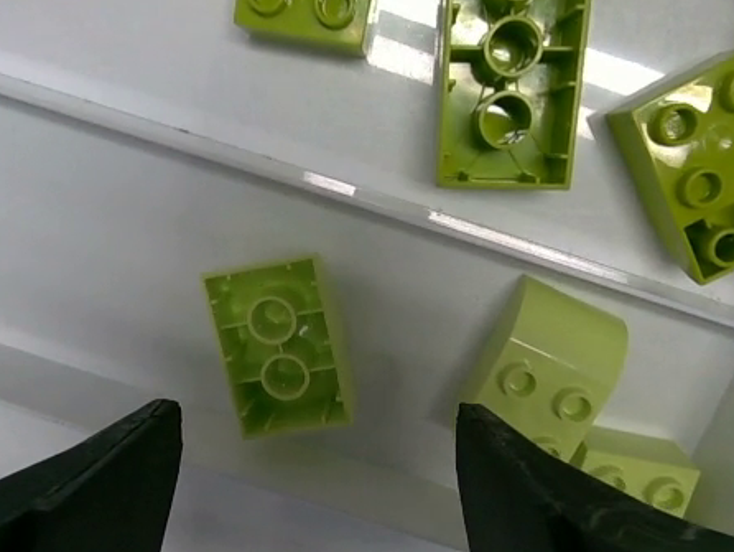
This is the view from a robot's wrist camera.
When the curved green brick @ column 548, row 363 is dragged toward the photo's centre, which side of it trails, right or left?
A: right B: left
A: right
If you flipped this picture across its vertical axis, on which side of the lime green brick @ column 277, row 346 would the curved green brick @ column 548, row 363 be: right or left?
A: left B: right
A: left
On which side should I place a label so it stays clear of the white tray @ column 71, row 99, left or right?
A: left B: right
B: right
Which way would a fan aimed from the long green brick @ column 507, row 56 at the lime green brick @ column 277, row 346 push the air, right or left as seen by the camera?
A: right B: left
B: left
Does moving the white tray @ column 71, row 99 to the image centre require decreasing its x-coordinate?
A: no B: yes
A: no
